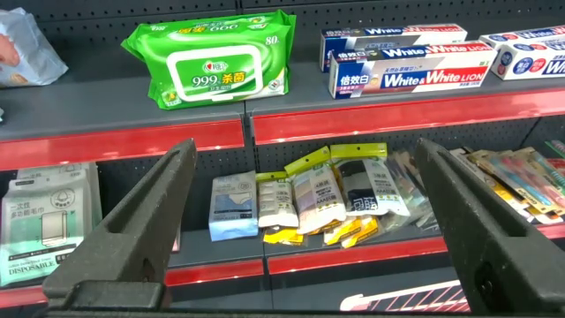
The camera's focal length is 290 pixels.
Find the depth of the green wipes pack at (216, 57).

About 36.9cm

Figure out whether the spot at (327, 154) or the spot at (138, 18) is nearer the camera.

The spot at (138, 18)

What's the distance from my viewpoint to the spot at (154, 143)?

About 40.3cm

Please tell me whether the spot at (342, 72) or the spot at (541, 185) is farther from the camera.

The spot at (541, 185)

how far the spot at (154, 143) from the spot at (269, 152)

About 49.5cm

